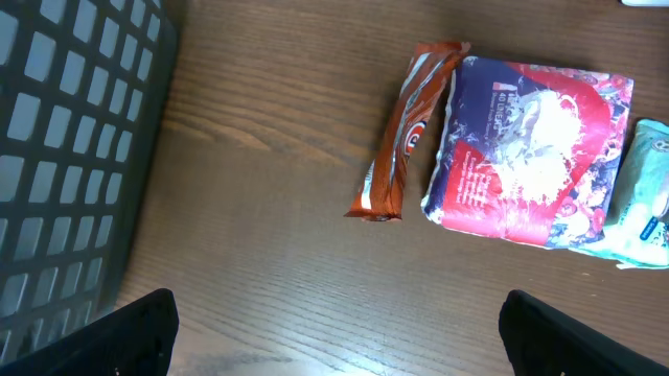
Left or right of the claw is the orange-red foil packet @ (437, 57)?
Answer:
right
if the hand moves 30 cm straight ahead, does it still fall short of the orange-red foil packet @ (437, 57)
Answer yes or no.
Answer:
no
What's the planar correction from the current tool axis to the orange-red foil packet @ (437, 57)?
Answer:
right 8.4 cm, up 4.6 cm
